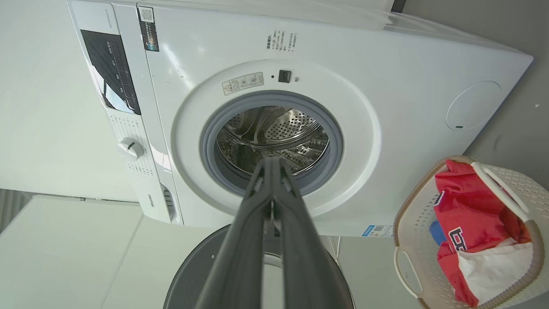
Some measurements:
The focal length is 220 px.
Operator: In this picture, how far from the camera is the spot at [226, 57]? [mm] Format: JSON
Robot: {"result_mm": 373}
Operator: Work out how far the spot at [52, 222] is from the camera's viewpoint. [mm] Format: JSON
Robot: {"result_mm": 1172}
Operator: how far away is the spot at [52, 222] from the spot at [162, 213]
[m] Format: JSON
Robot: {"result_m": 1.061}
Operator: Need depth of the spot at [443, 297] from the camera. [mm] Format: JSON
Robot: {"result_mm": 468}
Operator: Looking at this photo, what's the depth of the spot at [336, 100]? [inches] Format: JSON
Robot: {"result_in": 17.8}
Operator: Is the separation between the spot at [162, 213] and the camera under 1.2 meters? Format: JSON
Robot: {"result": true}
